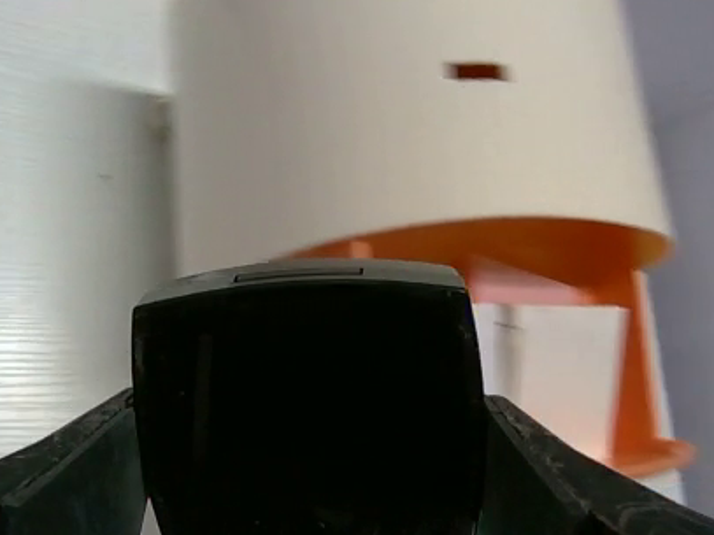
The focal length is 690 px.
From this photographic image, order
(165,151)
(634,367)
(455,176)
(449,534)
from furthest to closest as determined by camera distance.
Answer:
(165,151)
(634,367)
(455,176)
(449,534)

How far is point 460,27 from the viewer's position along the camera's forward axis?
0.866 ft

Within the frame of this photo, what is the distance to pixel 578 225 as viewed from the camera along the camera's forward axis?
26.7 centimetres

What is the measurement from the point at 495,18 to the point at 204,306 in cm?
19.4

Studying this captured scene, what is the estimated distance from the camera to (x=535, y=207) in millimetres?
249

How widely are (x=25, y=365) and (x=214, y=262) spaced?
0.479 feet

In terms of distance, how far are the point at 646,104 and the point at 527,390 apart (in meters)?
0.592

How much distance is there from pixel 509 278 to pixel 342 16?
0.138m

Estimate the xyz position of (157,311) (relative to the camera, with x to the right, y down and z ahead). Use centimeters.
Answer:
(-3.6, 0.8, 12.3)

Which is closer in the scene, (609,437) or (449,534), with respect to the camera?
(449,534)

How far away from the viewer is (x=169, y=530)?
13.0 centimetres

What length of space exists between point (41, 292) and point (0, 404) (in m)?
0.065

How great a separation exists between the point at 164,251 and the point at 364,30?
21.8cm

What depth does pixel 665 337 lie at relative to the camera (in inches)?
31.71

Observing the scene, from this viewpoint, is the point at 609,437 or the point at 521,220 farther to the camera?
the point at 609,437

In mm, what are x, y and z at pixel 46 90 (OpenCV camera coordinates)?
(-182, -103, 407)

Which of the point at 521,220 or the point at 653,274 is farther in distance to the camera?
the point at 653,274

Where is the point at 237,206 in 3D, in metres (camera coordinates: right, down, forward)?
(-0.049, -0.025, 0.284)

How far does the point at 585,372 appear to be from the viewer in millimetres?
313

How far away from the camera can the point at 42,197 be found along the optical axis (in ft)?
1.278

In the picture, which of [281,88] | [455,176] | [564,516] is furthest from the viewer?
[281,88]

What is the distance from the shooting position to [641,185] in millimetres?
296

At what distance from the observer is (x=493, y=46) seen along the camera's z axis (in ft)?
0.869
